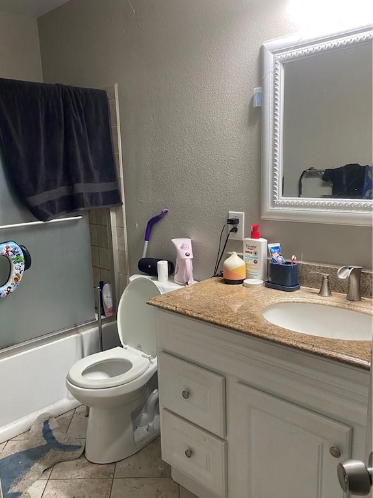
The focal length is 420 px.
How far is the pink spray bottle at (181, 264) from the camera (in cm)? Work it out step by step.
Edge pixels: (181, 238), (184, 285)
Real size ≈ 22.9 cm
Size in the image = √((184 - 181)² + (285 - 238)²) = 47 px
Distance = focal length · real size / size in the image = 420 · 22.9 / 47 = 204.6 cm
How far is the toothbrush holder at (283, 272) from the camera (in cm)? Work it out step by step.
Edge pixels: (268, 274), (298, 274)
Real size ≈ 11.6 cm
Size in the image = 298 - 268 = 30 px
Distance = focal length · real size / size in the image = 420 · 11.6 / 30 = 162.4 cm
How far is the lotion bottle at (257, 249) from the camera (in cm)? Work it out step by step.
Edge pixels: (255, 223), (254, 279)
Real size ≈ 23.3 cm
Size in the image = √((255 - 254)² + (279 - 223)²) = 56 px
Distance = focal length · real size / size in the image = 420 · 23.3 / 56 = 174.8 cm
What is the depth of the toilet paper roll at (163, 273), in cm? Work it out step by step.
Edge pixels: (162, 260), (162, 283)
Real size ≈ 11.4 cm
Size in the image = 283 - 260 = 23 px
Distance = focal length · real size / size in the image = 420 · 11.4 / 23 = 208.2 cm
